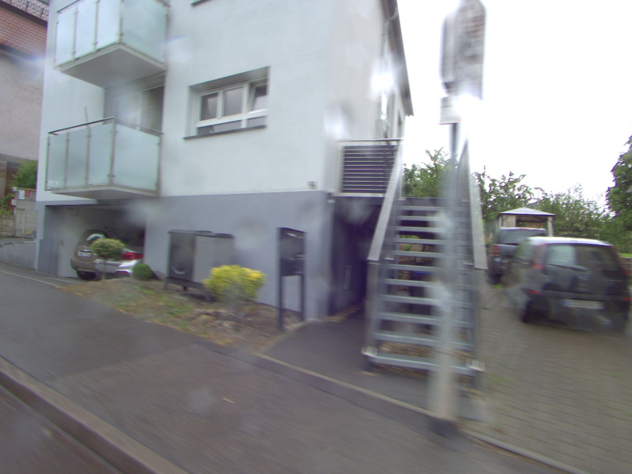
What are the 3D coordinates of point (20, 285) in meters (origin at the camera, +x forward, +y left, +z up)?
(7.08, 5.15, -0.82)

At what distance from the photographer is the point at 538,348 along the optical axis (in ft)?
17.3

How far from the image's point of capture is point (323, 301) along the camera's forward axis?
6.70m

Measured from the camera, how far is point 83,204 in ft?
35.0

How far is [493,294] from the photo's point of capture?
29.3 feet

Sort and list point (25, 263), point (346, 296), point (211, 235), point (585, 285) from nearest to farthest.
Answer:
point (585, 285) < point (211, 235) < point (346, 296) < point (25, 263)

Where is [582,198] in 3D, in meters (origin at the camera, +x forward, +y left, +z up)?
(30.97, -21.92, 3.09)

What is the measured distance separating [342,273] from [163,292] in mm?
3403

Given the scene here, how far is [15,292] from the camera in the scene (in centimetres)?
649

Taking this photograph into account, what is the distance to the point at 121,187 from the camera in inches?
320

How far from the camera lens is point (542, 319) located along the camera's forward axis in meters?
6.75

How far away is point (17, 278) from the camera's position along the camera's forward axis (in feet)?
25.4

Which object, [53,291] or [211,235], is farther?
[211,235]

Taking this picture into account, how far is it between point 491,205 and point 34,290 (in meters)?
33.0

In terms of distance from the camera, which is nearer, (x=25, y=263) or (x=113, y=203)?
(x=113, y=203)

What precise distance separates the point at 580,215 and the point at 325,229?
3399 centimetres

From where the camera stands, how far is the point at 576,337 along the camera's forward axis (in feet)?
19.0

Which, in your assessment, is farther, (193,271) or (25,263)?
(25,263)

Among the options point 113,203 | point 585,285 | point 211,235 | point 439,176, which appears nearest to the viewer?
point 585,285

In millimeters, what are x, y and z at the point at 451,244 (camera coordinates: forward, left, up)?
(2926, -1040, -57)

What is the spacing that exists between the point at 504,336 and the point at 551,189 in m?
32.6

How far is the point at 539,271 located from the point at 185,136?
7298 mm

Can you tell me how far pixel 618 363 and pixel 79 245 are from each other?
12.6 meters
